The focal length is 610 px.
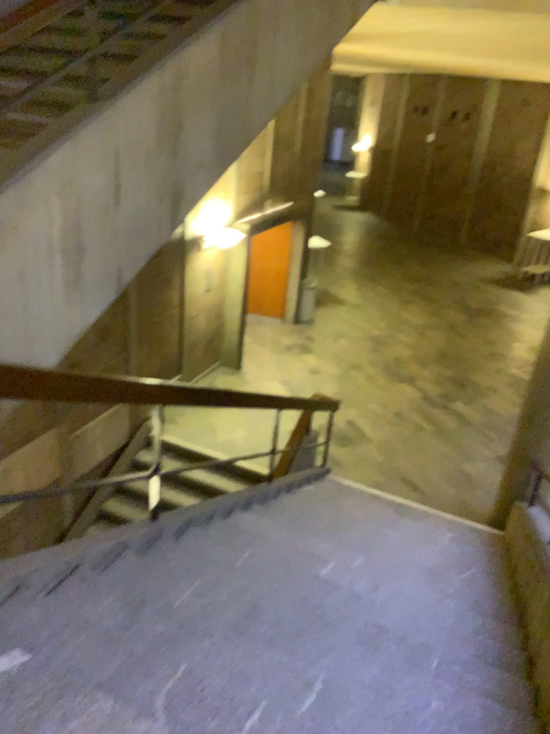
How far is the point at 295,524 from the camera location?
14.0 ft

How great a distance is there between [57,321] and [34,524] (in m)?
0.81

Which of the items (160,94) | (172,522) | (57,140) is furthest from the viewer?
(172,522)

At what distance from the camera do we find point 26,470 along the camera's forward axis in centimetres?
229

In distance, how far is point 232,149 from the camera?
350 cm

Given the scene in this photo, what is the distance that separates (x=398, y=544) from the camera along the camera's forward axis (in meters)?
4.47

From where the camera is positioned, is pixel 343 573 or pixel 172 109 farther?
pixel 343 573

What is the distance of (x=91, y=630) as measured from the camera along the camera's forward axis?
2.17m

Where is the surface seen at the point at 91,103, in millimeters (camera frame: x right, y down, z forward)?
(-741, -1039, 2494)

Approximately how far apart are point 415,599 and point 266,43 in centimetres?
325

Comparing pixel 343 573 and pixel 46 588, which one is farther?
pixel 343 573

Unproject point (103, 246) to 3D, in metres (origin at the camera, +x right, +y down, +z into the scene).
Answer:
(-0.73, -0.48, 2.61)

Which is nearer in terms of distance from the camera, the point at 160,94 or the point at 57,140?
the point at 57,140

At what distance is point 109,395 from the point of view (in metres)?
2.52

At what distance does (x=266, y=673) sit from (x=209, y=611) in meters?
0.49

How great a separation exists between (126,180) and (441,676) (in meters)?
2.48

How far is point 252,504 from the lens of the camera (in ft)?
14.6

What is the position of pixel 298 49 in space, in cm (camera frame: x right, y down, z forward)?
(15, -199, 393)

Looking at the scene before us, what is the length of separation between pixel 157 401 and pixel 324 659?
125cm

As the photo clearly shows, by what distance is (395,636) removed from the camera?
9.23 ft

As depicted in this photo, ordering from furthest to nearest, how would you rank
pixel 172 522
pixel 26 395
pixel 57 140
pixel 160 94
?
pixel 172 522 → pixel 160 94 → pixel 57 140 → pixel 26 395

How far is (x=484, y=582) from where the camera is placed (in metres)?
4.15

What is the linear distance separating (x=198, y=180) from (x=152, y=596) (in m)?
2.04
